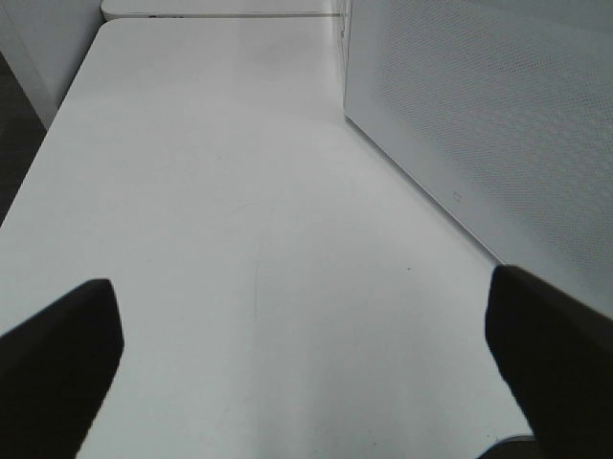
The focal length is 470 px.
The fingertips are 0.25 m off the table.
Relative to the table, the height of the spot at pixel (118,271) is 0.00 m.
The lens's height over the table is 0.36 m.
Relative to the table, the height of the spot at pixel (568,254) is 0.08 m.
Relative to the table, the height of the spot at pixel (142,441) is 0.00 m.
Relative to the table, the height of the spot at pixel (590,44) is 0.21 m.
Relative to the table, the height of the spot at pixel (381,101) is 0.06 m.
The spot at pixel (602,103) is 0.19 m above the table.
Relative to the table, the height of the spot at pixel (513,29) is 0.20 m.
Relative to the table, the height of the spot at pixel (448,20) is 0.18 m.
